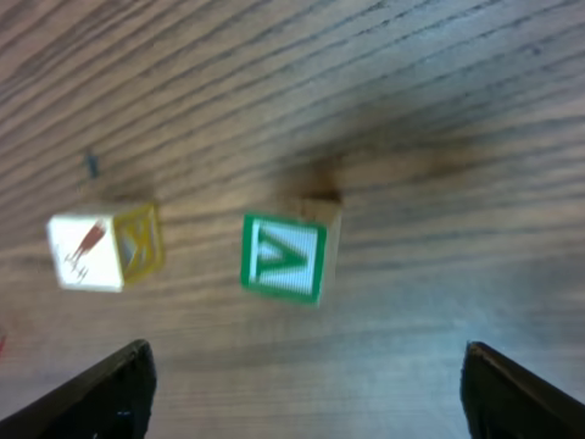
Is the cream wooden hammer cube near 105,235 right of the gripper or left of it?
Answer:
The answer is left.
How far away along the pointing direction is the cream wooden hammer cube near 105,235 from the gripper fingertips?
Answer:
The cream wooden hammer cube near 105,235 is 0.064 m ahead.
